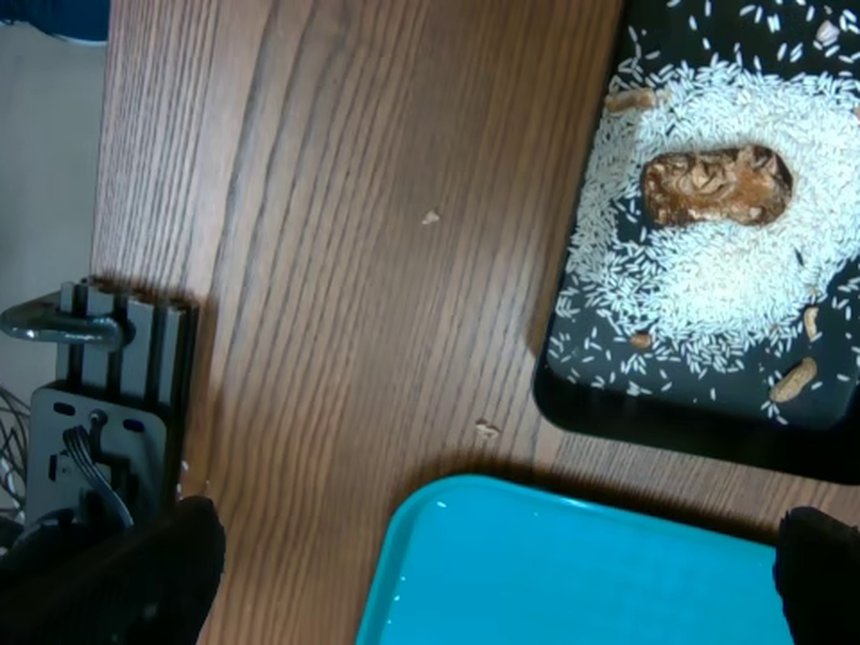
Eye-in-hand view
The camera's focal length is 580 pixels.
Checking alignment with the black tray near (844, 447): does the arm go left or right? Right
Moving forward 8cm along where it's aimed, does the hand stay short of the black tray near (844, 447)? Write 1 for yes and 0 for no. 1
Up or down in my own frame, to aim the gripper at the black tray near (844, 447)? Down
